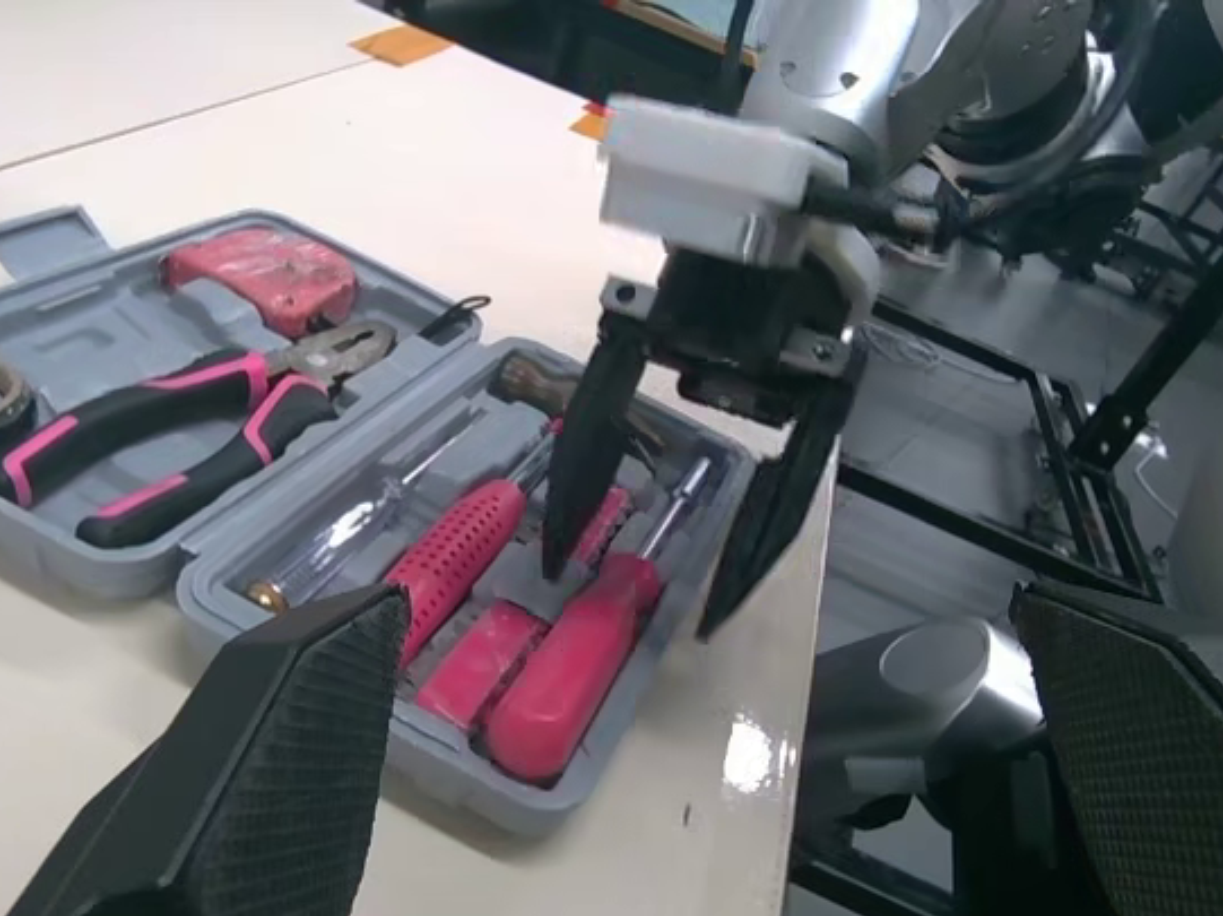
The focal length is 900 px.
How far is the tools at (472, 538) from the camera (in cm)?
28.1
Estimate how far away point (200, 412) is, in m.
0.282
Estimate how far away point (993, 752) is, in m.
0.406
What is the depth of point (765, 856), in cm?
24.8
